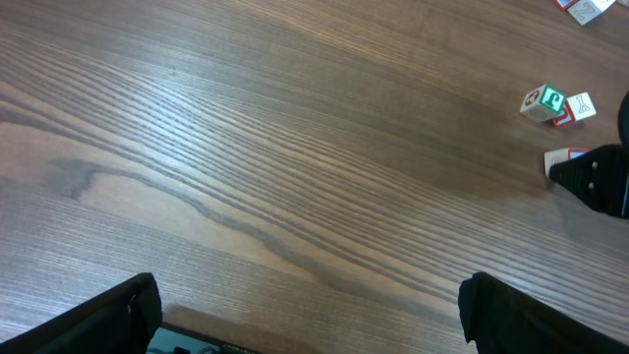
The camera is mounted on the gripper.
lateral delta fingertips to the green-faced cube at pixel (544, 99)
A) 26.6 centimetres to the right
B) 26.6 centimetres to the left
A)
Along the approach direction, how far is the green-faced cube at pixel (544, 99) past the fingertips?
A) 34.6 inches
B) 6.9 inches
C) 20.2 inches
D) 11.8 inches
D)
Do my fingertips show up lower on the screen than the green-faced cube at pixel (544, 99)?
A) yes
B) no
A)
